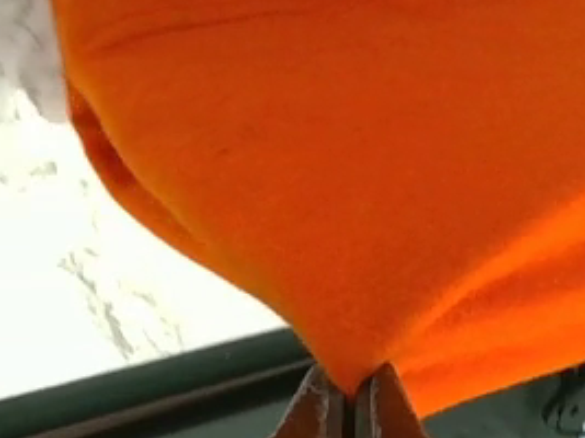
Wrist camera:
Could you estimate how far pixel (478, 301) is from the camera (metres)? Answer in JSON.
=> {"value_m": 0.153}
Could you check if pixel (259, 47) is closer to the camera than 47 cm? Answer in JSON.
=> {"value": true}
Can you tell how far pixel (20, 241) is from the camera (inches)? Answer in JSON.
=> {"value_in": 10.9}
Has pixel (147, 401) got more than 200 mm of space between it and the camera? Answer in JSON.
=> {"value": true}
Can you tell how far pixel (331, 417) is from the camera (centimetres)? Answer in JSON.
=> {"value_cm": 11.2}
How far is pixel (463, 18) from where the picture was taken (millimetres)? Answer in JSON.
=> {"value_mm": 218}
